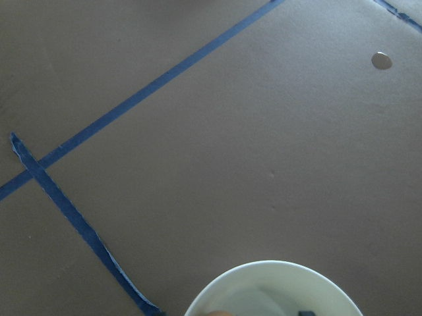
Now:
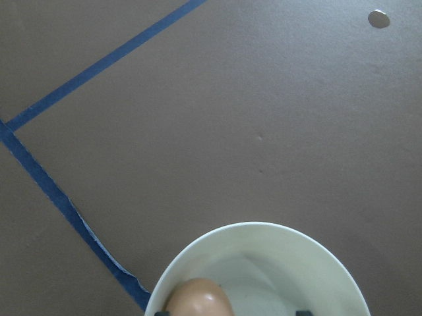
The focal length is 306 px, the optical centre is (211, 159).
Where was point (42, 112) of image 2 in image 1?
[71, 150]
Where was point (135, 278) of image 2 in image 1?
[157, 309]
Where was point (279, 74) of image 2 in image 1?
[289, 114]
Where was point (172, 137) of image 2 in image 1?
[191, 174]
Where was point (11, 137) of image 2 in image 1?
[43, 174]
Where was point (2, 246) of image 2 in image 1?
[35, 278]
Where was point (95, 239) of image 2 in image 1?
[120, 272]
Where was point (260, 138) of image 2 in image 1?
[272, 175]
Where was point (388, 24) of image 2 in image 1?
[390, 66]
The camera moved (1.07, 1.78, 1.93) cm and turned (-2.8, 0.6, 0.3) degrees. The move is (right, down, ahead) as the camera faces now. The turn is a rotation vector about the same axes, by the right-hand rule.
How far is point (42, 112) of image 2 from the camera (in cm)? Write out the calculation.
In image 1: (71, 150)
Lens distortion: small
Corrected for the turn = (71, 150) rotated by (2.8, -0.6, -0.3) degrees = (67, 136)
Parallax in x = 67 - 42 = 25 px
Pixels from centre = 67 - 211 = -144 px
Depth = (focal length * move right - pixels from centre * move ahead) / parallax = (306 * 1.07 - (-144) * 1.93) / 25 = (327.42 - (-277.92)) / 25 = 605.34 / 25 = 24.2 cm
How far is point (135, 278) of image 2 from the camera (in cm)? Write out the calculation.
In image 1: (157, 309)
Lens distortion: small
Corrected for the turn = (157, 309) rotated by (2.8, -0.6, -0.3) degrees = (156, 291)
Parallax in x = 156 - 135 = 21 px
Pixels from centre = 156 - 211 = -55 px
Depth = (focal length * move right - pixels from centre * move ahead) / parallax = (306 * 1.07 - (-55) * 1.93) / 21 = (327.42 - (-106.15)) / 21 = 433.57 / 21 = 20.6 cm
